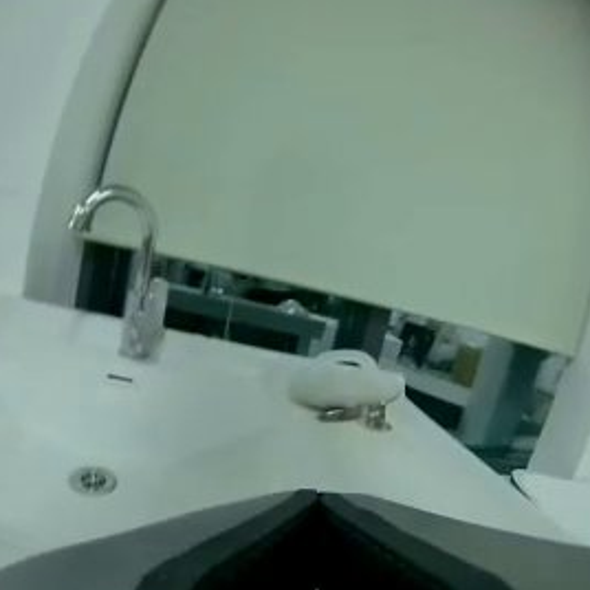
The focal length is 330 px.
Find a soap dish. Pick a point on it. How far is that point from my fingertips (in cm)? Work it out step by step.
Where the fingertips would meet: pixel (330, 479), depth ≈ 11.0 cm
Soap dish: pixel (342, 388), depth ≈ 52.0 cm
Ahead = object depth - fingertip depth = 52.0 - 11.0 = 41.0 cm
Right of the fingertips ≈ 4.7 cm
Down from the fingertips ≈ 4.4 cm
Distance = √(ahead² + right² + down²) = √(41.0² + 4.7² + 4.4²) = 41.5 cm
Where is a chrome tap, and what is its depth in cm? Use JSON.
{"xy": [144, 318], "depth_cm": 47.1}
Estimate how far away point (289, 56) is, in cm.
68.4
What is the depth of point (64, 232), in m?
0.61
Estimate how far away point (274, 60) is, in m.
0.68
